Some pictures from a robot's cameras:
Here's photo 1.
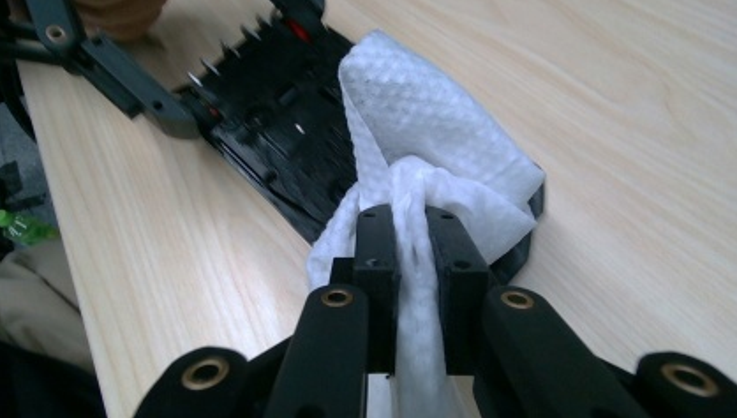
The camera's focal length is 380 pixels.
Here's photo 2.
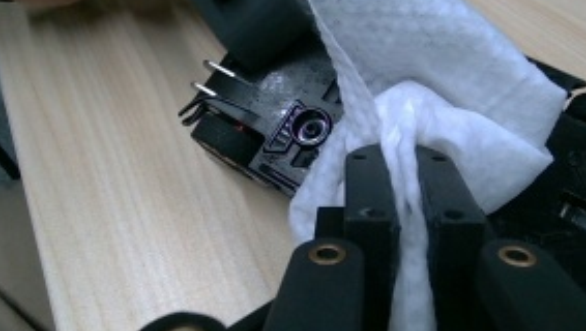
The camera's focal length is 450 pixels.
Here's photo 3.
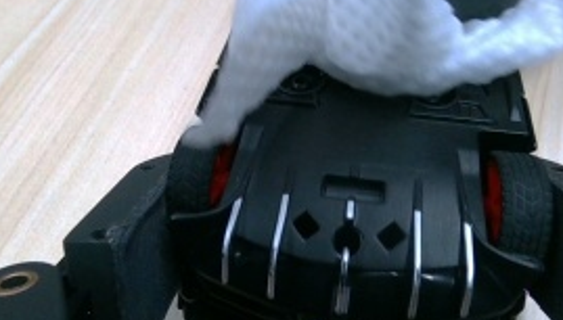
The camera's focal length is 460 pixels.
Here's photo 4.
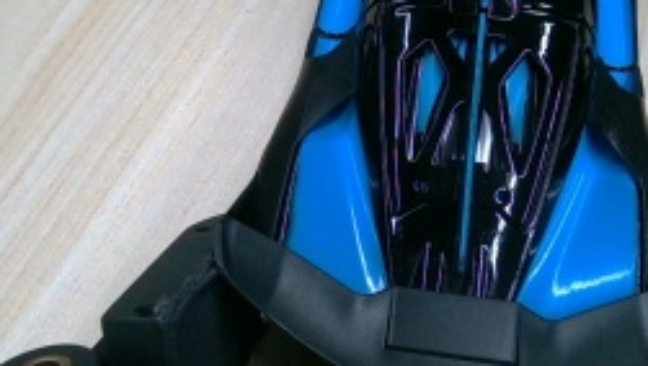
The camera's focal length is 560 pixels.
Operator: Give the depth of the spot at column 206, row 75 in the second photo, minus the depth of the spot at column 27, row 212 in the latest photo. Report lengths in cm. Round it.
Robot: 6
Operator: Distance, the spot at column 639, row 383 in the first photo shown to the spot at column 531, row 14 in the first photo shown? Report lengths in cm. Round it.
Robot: 20
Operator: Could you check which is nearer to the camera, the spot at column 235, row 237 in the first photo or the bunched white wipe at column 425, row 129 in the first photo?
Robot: bunched white wipe at column 425, row 129 in the first photo
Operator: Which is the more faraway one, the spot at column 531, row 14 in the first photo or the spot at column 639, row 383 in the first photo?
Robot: spot at column 531, row 14 in the first photo
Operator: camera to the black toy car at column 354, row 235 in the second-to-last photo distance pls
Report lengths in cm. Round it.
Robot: 7
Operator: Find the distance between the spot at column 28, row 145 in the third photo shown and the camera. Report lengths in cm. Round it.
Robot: 14
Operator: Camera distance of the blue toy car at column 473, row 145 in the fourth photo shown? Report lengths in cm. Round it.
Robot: 8
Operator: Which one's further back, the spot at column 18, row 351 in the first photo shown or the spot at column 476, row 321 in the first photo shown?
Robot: spot at column 18, row 351 in the first photo shown
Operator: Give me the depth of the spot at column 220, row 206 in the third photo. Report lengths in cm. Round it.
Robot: 7
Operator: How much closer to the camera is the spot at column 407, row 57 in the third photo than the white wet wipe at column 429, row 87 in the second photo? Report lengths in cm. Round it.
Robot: 2
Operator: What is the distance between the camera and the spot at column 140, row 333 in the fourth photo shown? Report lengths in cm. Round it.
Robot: 6
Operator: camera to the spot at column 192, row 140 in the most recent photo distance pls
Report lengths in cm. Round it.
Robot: 13
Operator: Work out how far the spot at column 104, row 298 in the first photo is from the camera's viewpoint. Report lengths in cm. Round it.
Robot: 15
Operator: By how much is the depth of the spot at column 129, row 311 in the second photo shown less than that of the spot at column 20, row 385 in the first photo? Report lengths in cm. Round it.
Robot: 8
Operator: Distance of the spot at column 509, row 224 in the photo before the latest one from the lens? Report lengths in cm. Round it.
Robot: 7
